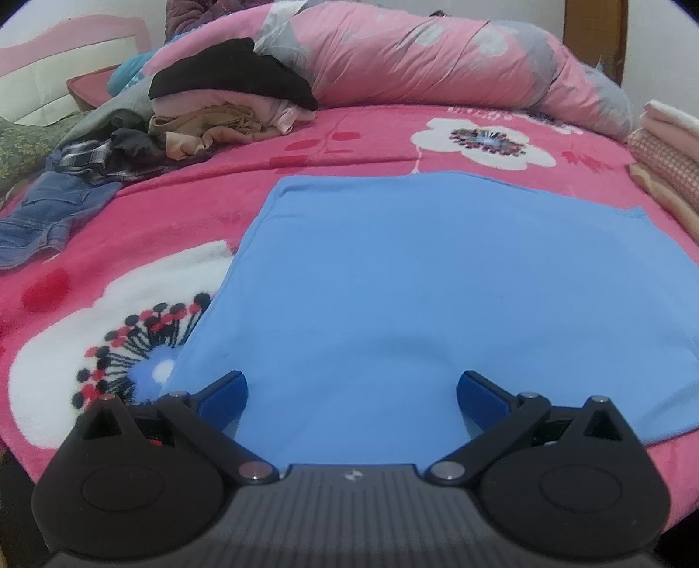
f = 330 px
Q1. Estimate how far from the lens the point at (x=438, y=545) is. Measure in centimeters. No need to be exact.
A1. Roughly 4 cm

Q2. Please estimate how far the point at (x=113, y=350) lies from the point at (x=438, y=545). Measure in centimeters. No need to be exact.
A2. Roughly 20 cm

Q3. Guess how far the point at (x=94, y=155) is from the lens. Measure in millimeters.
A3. Roughly 342 mm

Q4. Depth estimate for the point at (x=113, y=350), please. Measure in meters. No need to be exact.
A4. Roughly 0.16 m

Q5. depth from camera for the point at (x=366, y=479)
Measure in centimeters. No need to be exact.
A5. Roughly 6 cm

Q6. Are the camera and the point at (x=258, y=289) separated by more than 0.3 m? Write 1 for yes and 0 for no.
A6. 0

